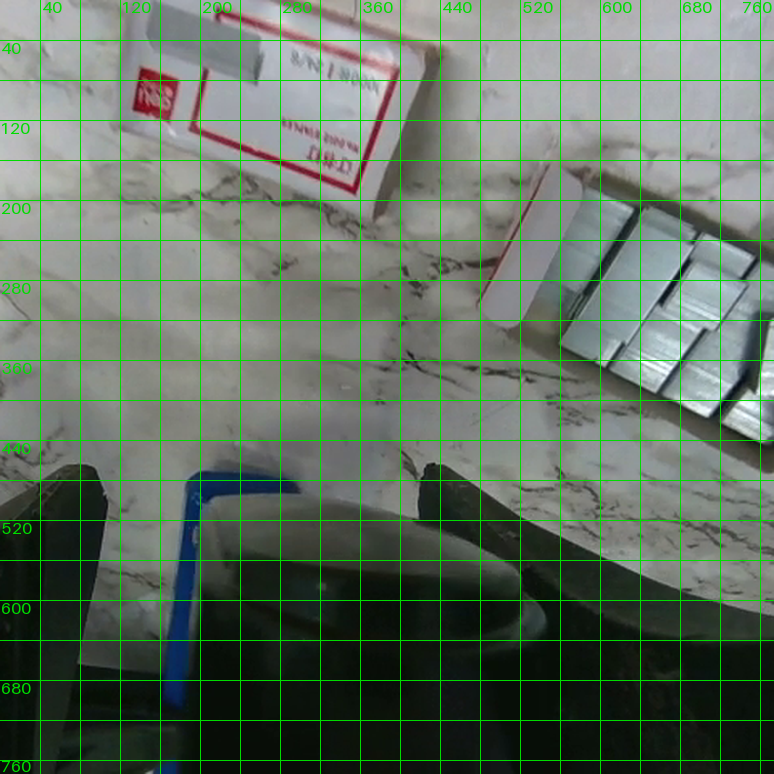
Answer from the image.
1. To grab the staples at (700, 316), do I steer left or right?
Right.
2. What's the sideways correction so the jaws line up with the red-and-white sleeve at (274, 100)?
0.004m to the right.
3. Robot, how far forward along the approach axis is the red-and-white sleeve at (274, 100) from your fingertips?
Roughly 0.065m.
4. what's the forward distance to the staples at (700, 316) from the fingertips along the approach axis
Roughly 0.025m.
